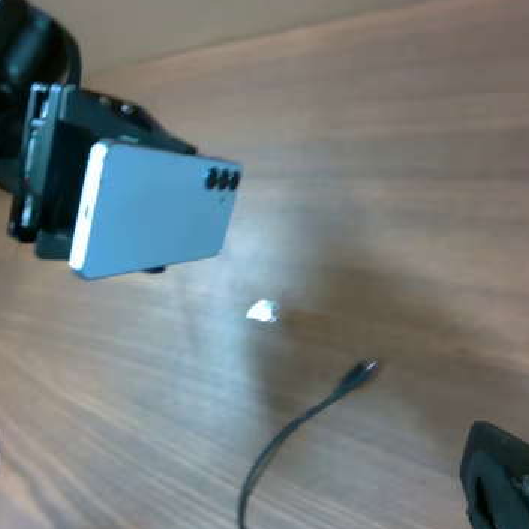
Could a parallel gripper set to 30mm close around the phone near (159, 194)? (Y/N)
N
